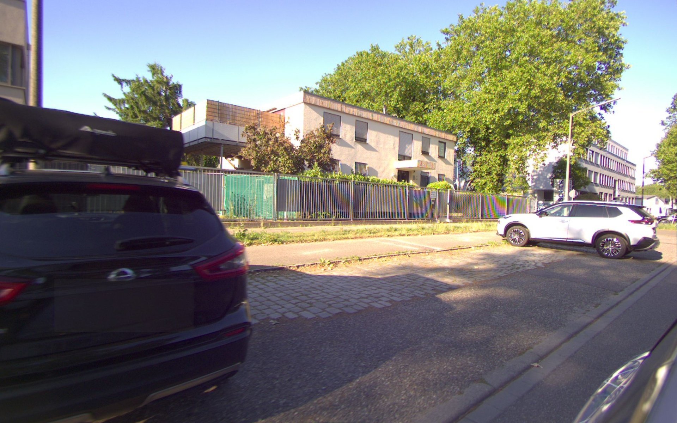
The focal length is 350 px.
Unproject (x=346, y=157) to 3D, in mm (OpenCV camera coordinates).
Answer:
(830, -3133, 22952)

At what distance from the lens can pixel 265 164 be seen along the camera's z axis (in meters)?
16.8

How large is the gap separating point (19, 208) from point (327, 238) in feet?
29.7

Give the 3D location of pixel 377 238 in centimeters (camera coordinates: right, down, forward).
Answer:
(144, 97, 1159)

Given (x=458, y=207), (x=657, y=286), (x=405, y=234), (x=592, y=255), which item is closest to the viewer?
(x=657, y=286)

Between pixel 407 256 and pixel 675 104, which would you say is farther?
pixel 675 104

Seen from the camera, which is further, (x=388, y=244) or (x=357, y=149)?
(x=357, y=149)

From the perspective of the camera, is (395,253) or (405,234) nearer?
(395,253)

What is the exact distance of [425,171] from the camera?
2863 cm

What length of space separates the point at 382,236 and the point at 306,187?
14.4ft

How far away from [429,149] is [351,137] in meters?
8.88

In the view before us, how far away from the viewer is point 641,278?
7.48 meters

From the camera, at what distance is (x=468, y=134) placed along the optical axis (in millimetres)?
35622

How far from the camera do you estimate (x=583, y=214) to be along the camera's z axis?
11.3 meters

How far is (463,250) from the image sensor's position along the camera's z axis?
10.5 metres

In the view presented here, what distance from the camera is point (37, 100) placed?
6.40m

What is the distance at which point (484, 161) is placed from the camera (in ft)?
107

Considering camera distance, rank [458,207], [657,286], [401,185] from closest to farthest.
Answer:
[657,286] < [401,185] < [458,207]

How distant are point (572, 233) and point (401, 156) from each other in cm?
1647

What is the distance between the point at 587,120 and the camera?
84.8 ft

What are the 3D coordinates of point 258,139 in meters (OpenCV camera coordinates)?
(-3.77, -3.26, 17.47)

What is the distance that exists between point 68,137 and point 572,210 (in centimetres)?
1329

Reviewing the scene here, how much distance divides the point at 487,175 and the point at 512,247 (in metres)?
22.0
